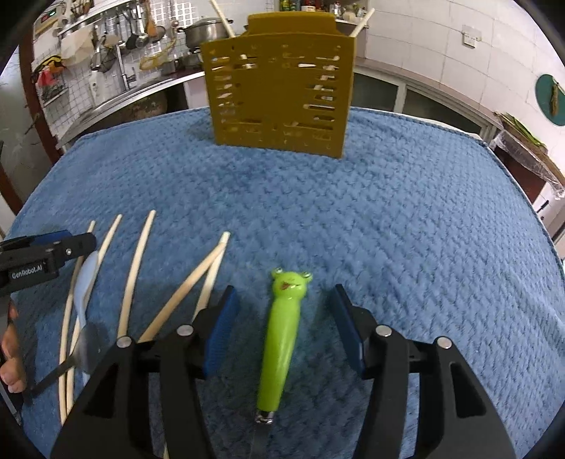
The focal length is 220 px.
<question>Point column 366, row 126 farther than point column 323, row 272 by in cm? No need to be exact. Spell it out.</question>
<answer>fourteen centimetres</answer>
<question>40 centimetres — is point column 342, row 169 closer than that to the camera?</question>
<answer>yes</answer>
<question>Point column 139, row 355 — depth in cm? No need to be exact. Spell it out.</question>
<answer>six centimetres</answer>
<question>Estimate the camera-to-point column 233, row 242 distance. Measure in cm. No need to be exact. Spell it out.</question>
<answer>fifteen centimetres</answer>
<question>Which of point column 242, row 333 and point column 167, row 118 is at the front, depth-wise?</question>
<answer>point column 242, row 333</answer>
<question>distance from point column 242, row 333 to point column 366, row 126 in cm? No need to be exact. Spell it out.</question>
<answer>thirty centimetres</answer>
